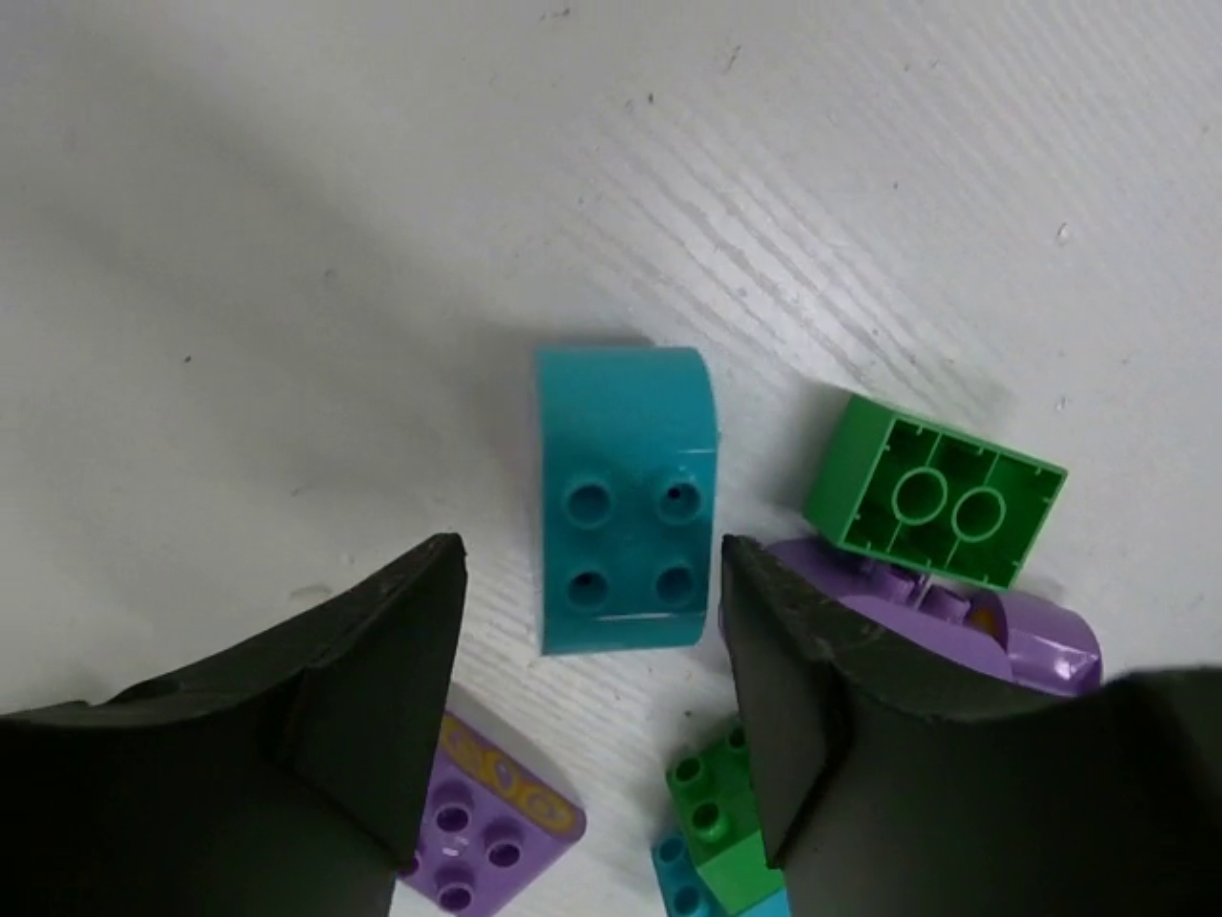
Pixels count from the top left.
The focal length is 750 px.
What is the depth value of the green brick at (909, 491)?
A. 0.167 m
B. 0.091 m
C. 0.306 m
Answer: A
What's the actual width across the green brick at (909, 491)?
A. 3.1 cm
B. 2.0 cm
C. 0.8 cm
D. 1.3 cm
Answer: A
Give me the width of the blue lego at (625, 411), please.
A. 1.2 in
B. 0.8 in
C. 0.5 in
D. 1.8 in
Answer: A
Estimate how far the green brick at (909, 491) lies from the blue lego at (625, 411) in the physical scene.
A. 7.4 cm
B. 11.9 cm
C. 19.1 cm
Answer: A
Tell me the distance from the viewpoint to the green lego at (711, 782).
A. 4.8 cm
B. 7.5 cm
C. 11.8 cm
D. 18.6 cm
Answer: D
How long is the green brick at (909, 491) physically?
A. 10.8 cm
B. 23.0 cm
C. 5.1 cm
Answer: C
